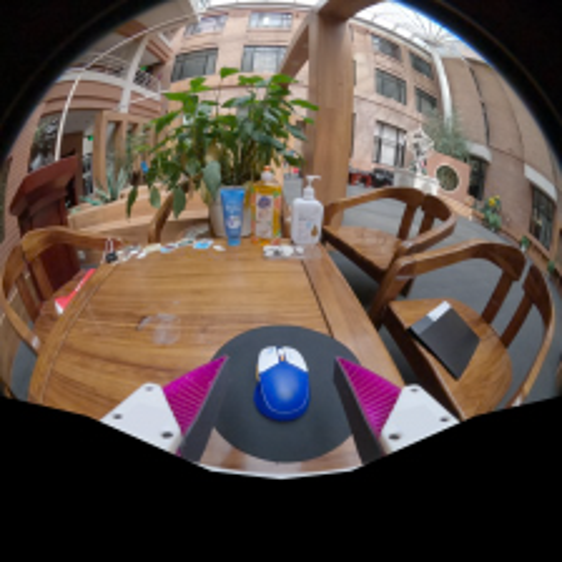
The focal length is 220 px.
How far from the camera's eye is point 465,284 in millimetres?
1616

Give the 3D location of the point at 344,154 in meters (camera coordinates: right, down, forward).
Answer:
(0.487, -0.966, 1.435)

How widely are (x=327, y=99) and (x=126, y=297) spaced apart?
1731mm

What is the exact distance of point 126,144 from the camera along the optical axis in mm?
3832

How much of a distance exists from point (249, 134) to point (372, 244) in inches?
32.37

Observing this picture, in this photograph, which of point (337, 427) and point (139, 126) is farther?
point (139, 126)

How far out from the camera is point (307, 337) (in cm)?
33.2

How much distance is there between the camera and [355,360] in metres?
0.291

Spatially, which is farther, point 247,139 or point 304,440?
point 247,139

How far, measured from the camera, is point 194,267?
50.1 centimetres

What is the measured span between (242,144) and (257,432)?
0.941 meters

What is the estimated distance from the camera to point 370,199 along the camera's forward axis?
4.272 ft

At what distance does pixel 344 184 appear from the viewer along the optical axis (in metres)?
1.572

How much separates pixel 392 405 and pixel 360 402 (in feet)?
0.061

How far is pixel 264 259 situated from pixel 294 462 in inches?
17.95

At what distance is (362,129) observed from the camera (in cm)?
594.9

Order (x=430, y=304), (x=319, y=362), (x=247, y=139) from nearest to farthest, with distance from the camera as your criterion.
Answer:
(x=319, y=362) < (x=430, y=304) < (x=247, y=139)

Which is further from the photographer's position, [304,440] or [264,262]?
[264,262]

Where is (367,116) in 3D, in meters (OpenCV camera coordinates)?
(3.045, -5.784, 5.643)

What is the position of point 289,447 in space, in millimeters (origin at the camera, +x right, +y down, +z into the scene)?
(9, 182, 186)

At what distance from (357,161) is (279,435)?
27.084 ft

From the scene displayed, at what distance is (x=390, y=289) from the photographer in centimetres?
68.3

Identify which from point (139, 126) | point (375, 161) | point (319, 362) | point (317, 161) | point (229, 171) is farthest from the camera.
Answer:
point (375, 161)
